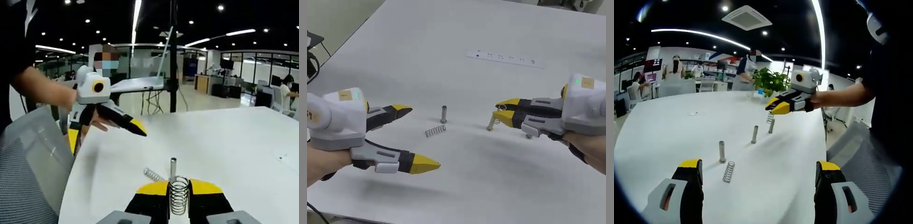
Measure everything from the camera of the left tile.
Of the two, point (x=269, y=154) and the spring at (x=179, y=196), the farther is point (x=269, y=154).
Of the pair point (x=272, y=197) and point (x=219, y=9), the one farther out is point (x=219, y=9).
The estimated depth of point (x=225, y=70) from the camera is 4630 millimetres.
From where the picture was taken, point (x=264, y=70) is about 4005 millimetres away.
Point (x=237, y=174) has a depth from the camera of 242 millimetres.
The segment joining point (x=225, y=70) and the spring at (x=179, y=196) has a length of 5682 millimetres.
